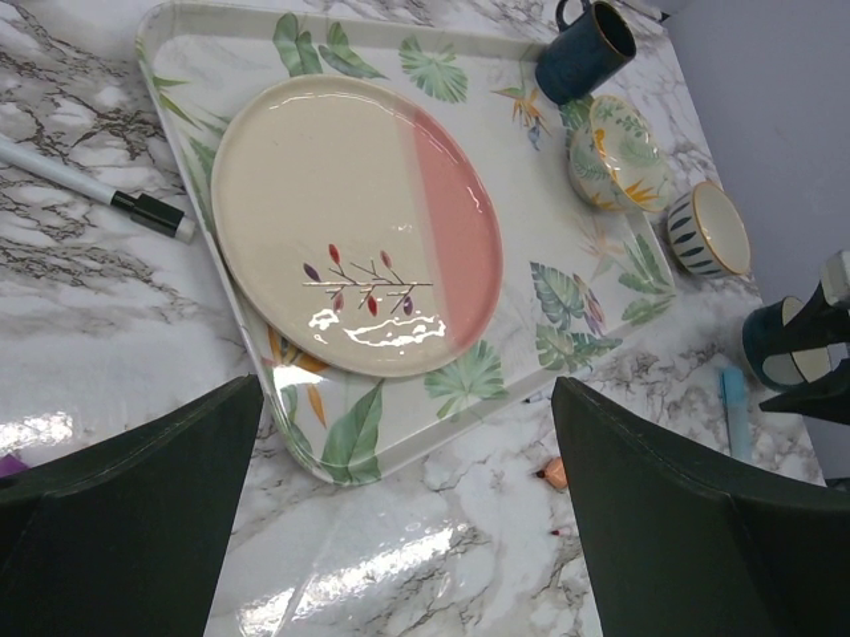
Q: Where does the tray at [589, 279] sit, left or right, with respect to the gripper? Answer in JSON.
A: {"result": "right"}
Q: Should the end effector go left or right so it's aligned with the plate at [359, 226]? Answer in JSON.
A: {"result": "left"}
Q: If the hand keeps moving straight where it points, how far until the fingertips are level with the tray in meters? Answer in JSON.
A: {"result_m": 0.26}
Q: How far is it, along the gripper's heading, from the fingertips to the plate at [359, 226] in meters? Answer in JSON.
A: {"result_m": 0.18}
